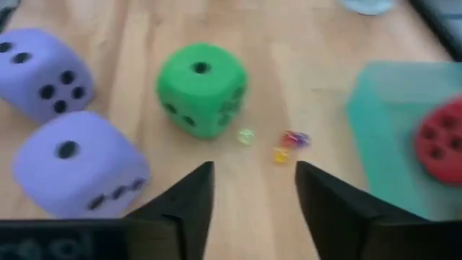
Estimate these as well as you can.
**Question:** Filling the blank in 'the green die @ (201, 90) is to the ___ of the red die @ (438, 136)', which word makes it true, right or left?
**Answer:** left

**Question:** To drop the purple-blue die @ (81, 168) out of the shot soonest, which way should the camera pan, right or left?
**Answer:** right

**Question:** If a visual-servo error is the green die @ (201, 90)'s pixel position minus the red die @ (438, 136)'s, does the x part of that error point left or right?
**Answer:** left

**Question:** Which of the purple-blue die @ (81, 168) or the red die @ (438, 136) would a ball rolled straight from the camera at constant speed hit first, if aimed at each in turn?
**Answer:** the purple-blue die

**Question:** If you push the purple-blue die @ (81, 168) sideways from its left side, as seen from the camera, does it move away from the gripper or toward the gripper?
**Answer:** toward the gripper

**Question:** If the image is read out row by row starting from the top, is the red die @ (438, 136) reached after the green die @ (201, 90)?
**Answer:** yes

